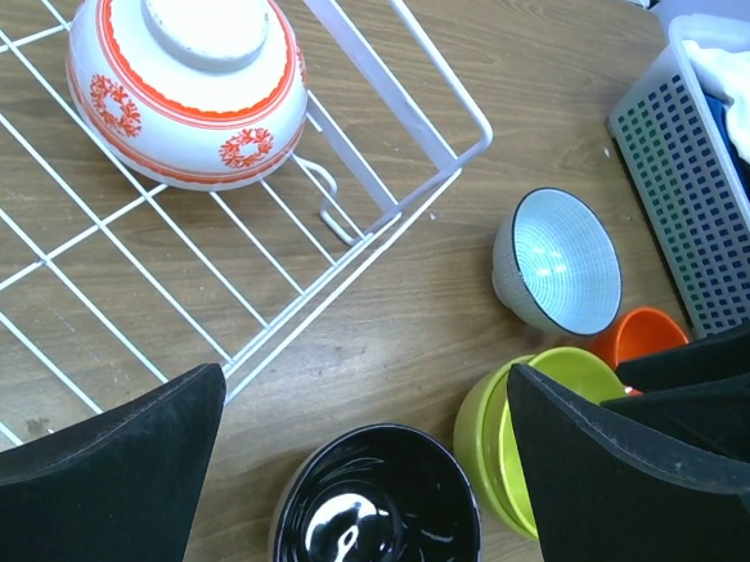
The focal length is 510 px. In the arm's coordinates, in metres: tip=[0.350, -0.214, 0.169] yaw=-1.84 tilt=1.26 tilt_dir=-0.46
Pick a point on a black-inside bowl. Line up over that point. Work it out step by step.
Black-inside bowl: at (377, 539)
Going straight down, the gripper lands at: (230, 428)
Error right in the picture ≈ 0.082 m
Error up in the picture ≈ -0.058 m
Picture right, in the arm's axes = (cos(yaw), sin(yaw)) = (cos(-1.84), sin(-1.84)) = (-0.266, -0.964)
Picture up, in the arm's axes = (-sin(yaw), cos(yaw)) = (0.964, -0.266)
Move = error right × picture right + error up × picture up = 0.082 × (-0.266, -0.964) + (-0.058) × (0.964, -0.266) = (-0.078, -0.064) m
New position = tip + move = (0.350, -0.214) + (-0.078, -0.064) = (0.272, -0.278) m
Length of the move = √((-0.078)² + (-0.064)²) = 0.101 m
Lined up to begin with (within 0.02 m)? 0.101 ≥ 0.02, so no
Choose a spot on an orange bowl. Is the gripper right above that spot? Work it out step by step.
Orange bowl: at (646, 331)
Going straight down, the gripper lands at: (230, 428)
Error right in the picture ≈ 0.320 m
Error up in the picture ≈ 0.092 m
Picture right, in the arm's axes = (cos(yaw), sin(yaw)) = (cos(-1.84), sin(-1.84)) = (-0.266, -0.964)
Picture up, in the arm's axes = (-sin(yaw), cos(yaw)) = (0.964, -0.266)
Move = error right × picture right + error up × picture up = 0.320 × (-0.266, -0.964) + 0.092 × (0.964, -0.266) = (0.004, -0.333) m
New position = tip + move = (0.350, -0.214) + (0.004, -0.333) = (0.354, -0.547) m
Length of the move = √(0.004² + (-0.333)²) = 0.333 m
Lined up (within 0.02 m)? 0.333 ≥ 0.02, so no
